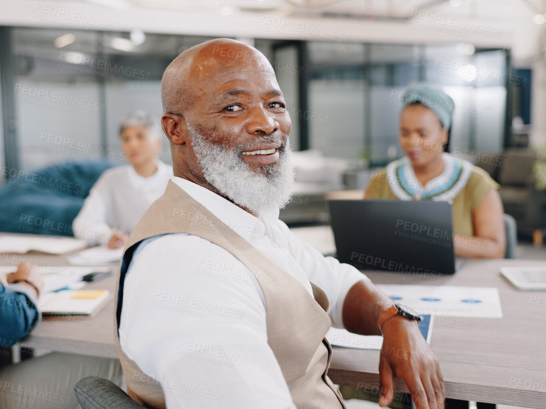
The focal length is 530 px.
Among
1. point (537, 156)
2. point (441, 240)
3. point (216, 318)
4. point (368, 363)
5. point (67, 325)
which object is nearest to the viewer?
point (216, 318)

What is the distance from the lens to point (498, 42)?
10052mm

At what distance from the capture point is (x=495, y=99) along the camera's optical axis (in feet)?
32.9

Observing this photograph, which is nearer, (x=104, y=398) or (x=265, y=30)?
(x=104, y=398)

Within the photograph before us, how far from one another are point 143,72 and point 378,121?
14.1 feet

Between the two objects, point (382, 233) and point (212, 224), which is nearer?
point (212, 224)

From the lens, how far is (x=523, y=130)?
47.0ft

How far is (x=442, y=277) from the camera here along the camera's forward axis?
6.19 ft

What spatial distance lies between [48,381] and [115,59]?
6.48 m

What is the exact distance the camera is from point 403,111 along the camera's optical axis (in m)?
2.44

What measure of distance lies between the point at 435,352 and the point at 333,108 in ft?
26.8

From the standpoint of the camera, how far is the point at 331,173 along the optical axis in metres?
7.79

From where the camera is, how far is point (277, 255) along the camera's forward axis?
1.00 meters

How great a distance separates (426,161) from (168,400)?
1.83 m

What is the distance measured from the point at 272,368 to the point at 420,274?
1241 mm

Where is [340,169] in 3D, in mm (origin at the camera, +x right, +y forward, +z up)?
(1000, 7921, 519)

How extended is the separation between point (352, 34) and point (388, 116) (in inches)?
65.5

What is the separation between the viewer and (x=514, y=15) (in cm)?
1154

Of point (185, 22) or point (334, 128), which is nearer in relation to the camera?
point (185, 22)

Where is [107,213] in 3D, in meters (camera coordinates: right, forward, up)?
(-0.96, 3.10, -0.05)

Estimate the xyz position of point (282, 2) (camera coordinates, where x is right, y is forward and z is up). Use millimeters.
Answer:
(155, 8451, 3201)

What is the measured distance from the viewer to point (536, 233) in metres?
5.90

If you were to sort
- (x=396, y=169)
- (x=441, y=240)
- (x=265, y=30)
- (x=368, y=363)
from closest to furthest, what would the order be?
(x=368, y=363)
(x=441, y=240)
(x=396, y=169)
(x=265, y=30)
